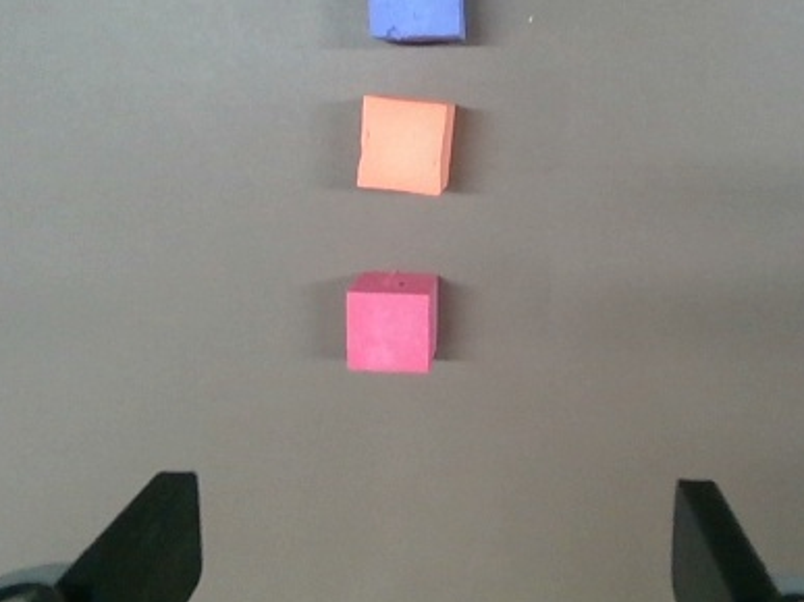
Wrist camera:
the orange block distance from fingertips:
41.0 centimeters
